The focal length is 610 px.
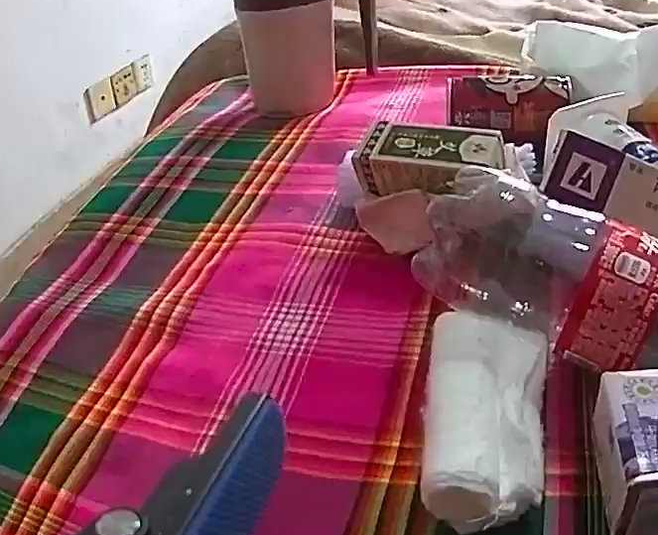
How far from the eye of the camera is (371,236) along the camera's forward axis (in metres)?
0.34

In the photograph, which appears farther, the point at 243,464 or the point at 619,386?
the point at 619,386

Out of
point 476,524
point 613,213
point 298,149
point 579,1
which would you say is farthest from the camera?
point 579,1

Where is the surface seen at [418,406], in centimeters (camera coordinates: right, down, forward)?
(3.5, 5.6, 24.2)

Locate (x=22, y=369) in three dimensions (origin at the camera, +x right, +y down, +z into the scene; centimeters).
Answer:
(-16.2, 5.3, 28.7)

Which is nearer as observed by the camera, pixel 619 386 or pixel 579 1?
pixel 619 386

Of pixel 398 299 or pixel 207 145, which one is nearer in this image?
pixel 398 299

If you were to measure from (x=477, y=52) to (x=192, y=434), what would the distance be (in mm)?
607

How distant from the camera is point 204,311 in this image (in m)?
0.31

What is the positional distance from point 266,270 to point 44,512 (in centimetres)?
17.0

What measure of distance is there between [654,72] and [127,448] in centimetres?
40.1

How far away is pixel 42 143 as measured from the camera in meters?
1.28

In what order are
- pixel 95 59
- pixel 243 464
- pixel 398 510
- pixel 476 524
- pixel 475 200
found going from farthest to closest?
pixel 95 59 → pixel 475 200 → pixel 398 510 → pixel 476 524 → pixel 243 464

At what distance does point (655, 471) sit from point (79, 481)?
0.709 feet

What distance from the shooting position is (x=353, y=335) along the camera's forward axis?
0.28 meters

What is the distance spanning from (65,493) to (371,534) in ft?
0.42

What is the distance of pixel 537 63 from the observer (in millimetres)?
411

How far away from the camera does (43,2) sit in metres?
1.17

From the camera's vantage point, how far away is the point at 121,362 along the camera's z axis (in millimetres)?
285

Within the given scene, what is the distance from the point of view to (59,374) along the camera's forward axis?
282mm

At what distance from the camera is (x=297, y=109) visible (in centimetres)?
50.0

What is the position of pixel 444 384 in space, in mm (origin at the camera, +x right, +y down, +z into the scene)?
(41, 43, 218)

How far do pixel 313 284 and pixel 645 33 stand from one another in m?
0.32
